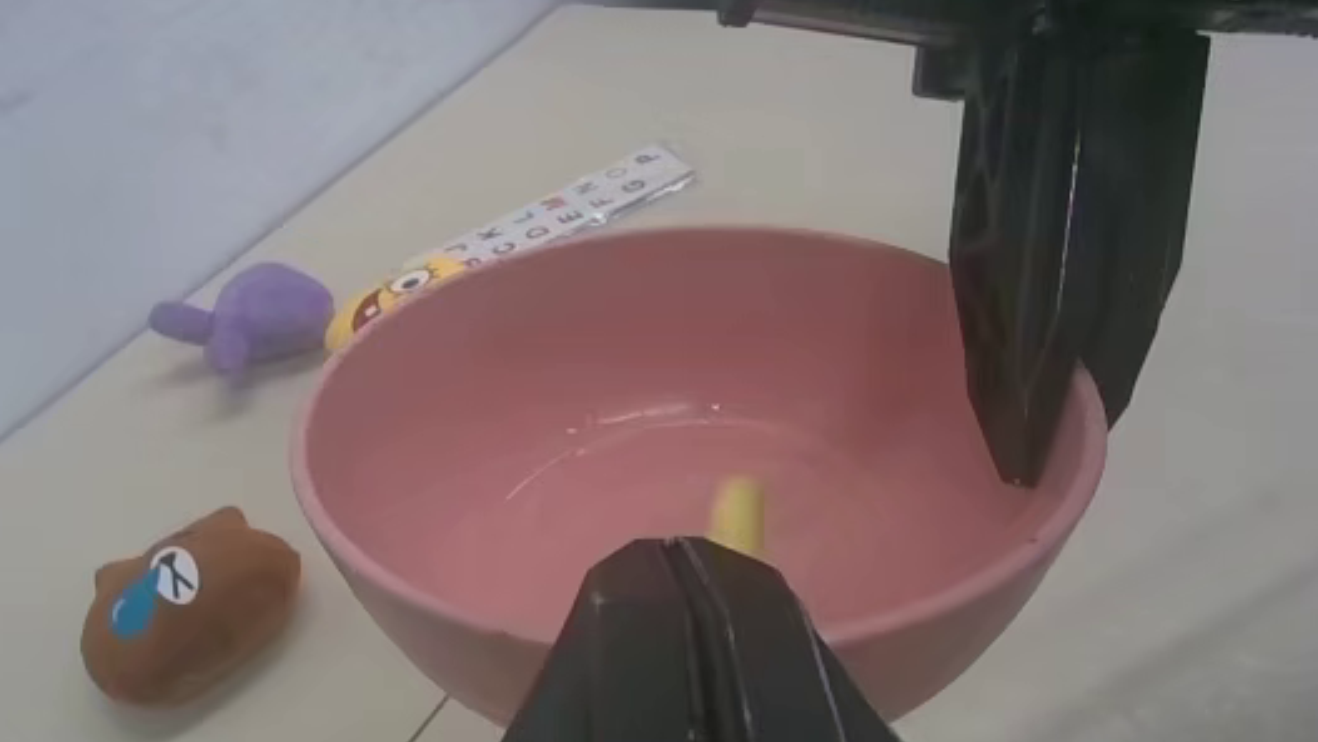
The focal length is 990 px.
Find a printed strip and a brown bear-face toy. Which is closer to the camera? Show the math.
Printed strip: at (555, 211), depth ~ 64.4 cm
Brown bear-face toy: at (186, 615), depth ~ 39.1 cm
Comparison: 39.1 < 64.4
Answer: brown bear-face toy
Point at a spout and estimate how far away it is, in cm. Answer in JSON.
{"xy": [735, 512], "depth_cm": 18.6}
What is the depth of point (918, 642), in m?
0.112
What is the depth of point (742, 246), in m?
0.205
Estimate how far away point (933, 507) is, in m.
0.168
